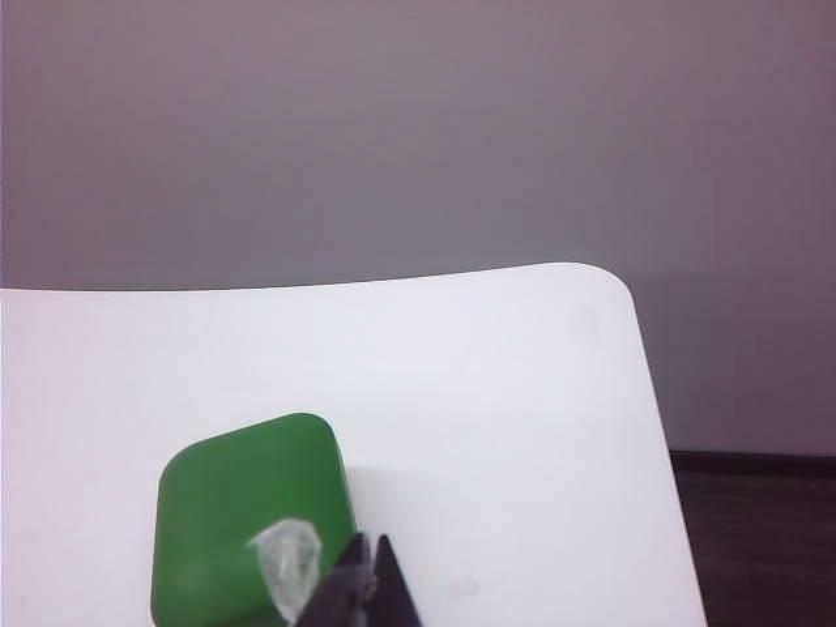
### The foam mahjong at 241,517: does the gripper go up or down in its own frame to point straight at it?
down

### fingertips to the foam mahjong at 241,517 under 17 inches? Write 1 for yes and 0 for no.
1

